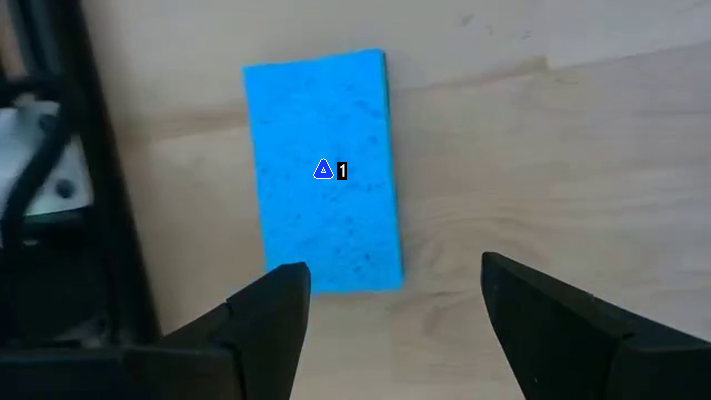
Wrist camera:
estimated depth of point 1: 15.6 centimetres
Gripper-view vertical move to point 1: Up
